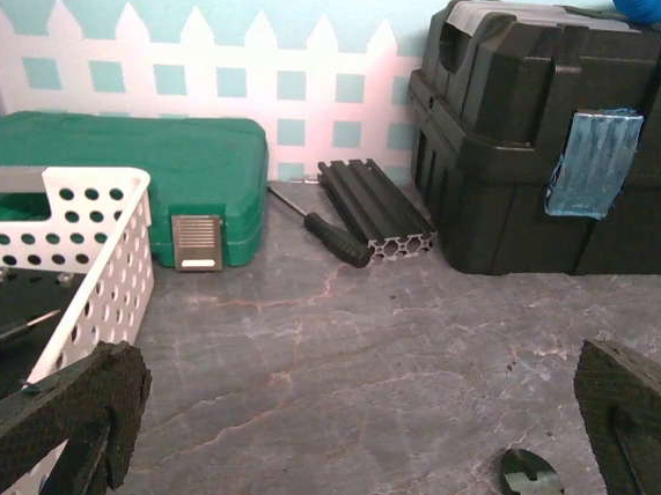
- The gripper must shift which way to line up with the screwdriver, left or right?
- left
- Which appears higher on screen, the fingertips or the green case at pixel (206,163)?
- the green case at pixel (206,163)
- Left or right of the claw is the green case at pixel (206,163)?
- left
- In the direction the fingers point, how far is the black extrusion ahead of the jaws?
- 11.6 inches
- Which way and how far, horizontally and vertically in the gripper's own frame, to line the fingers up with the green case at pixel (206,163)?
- 5.5 inches to the left, then 1.8 inches down
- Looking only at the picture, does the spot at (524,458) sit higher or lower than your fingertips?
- lower
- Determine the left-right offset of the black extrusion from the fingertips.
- 0.2 inches to the right
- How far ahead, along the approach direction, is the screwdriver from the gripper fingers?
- 10.9 inches
